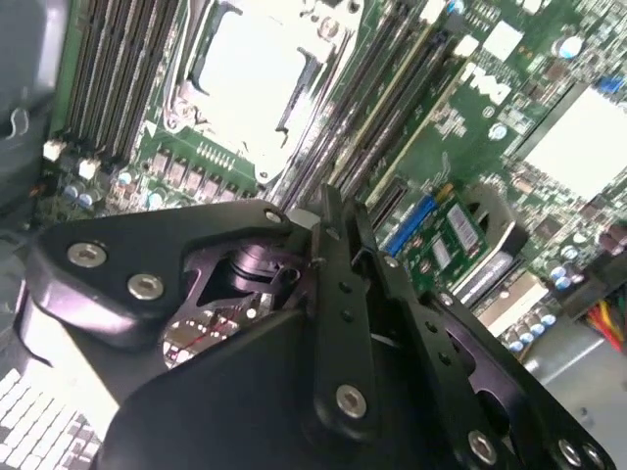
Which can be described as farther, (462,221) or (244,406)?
(462,221)

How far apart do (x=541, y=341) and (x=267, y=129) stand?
220 mm

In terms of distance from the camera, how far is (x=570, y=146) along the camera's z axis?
18.5 centimetres

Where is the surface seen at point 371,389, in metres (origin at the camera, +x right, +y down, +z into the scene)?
(0.011, 0.028, 0.069)

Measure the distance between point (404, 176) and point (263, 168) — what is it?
3.06 inches

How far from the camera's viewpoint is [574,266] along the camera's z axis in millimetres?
225

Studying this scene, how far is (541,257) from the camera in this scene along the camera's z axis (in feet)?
0.75

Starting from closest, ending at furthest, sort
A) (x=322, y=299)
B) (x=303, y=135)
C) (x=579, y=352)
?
(x=322, y=299) → (x=303, y=135) → (x=579, y=352)

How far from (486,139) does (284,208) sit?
4.50 inches

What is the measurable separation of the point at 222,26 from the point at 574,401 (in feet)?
0.89

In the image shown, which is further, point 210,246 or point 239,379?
point 210,246

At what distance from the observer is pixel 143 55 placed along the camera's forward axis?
19.2 centimetres

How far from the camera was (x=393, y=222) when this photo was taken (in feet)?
0.74

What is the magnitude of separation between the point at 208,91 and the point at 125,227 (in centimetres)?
13.0

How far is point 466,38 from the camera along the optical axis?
0.523ft

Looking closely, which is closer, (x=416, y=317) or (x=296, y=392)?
(x=296, y=392)

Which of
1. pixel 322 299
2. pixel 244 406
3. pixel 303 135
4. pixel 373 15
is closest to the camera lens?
pixel 244 406

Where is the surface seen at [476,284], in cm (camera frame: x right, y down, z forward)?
(6.8, 2.2, 15.9)

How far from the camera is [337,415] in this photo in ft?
0.20

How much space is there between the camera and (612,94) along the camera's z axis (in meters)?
0.18

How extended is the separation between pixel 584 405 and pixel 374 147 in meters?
0.18

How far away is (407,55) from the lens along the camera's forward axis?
18.0 centimetres

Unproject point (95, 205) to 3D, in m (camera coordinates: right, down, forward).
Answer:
(-0.135, -0.017, 0.241)
